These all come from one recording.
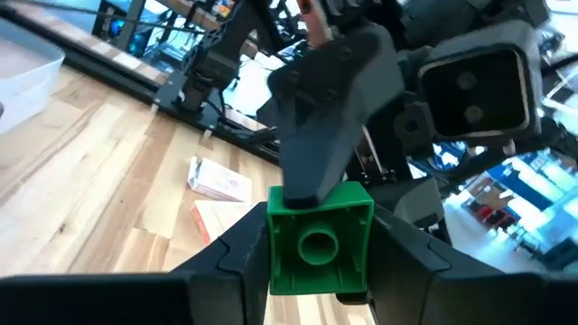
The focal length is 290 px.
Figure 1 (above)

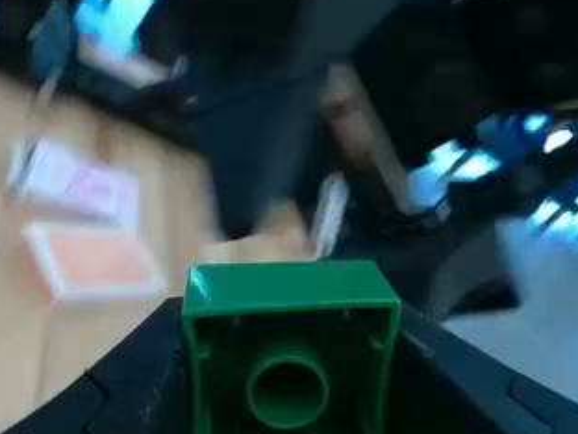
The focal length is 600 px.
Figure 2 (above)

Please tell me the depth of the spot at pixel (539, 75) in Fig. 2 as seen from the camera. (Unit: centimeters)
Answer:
19.0 centimetres
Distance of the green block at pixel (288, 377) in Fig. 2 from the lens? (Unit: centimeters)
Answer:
9.8 centimetres
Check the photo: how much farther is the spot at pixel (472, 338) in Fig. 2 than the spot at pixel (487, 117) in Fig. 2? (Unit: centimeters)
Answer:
268.2 centimetres
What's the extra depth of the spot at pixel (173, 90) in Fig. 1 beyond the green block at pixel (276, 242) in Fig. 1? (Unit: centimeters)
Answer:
50.4 centimetres
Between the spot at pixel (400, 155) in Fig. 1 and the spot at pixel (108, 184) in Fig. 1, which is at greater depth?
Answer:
The spot at pixel (108, 184) in Fig. 1
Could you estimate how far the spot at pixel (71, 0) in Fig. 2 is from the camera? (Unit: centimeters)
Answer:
56.5 centimetres
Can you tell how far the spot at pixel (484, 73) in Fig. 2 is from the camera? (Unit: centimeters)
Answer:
19.6 centimetres
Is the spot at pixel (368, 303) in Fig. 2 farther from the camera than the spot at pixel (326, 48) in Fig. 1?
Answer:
No
